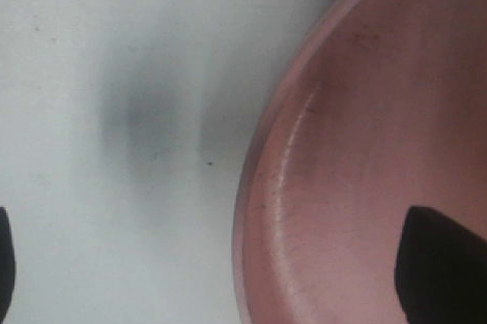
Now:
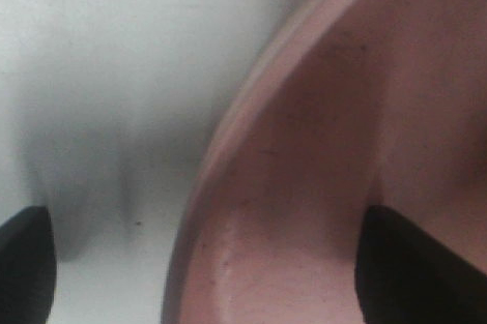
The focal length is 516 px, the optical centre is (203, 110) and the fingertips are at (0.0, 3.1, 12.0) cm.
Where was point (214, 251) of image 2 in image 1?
[269, 177]
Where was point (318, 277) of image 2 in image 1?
[340, 212]
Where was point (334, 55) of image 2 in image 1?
[355, 41]
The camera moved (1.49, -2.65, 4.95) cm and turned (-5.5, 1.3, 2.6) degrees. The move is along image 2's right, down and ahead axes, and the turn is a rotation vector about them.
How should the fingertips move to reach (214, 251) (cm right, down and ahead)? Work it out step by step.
Match in image 1: (269, 177)
Lens distortion: small
Without the rotation = (269, 177) rotated by (5.5, -1.3, -2.6) degrees = (258, 124)
Disparity in y = 124 - 251 = -127 px
Pixels from centre = 124 - 110 = 14 px
Depth = (focal length * move down - pixels from centre * move ahead) / disparity = (516 * (-2.65) - 14 * 4.95) / (-127) = (-1367.4 - 69.3) / (-127) = -1436.7 / (-127) = 11.3 cm
Right of the camera = (x - centre x) * depth / focal length = (214 - 203) * 11.3 / 516 = 0.2 cm
Down from the camera = (y - centre y) * depth / focal length = (251 - 110) * 11.3 / 516 = 3.1 cm
From the fingertips = (right, down, depth) - fingertips = (0.2, 3.1, 11.3) - (0.0, 3.1, 12.0) = (0.2, 0.0, -0.7) cm
Between the fingers? yes
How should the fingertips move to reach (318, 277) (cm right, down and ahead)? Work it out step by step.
Match in image 1: (340, 212)
Lens distortion: small
Without the rotation = (340, 212) rotated by (5.5, -1.3, -2.6) degrees = (329, 155)
Disparity in y = 155 - 277 = -122 px
Pixels from centre = 155 - 110 = 45 px
Depth = (focal length * move down - pixels from centre * move ahead) / disparity = (516 * (-2.65) - 45 * 4.95) / (-122) = (-1367.4 - 222.75) / (-122) = -1590.15 / (-122) = 13.0 cm
Right of the camera = (x - centre x) * depth / focal length = (318 - 203) * 13.0 / 516 = 2.9 cm
Down from the camera = (y - centre y) * depth / focal length = (277 - 110) * 13.0 / 516 = 4.2 cm
From the fingertips = (right, down, depth) - fingertips = (2.9, 4.2, 13.0) - (0.0, 3.1, 12.0) = (2.9, 1.1, 1.0) cm
Between the fingers? maybe
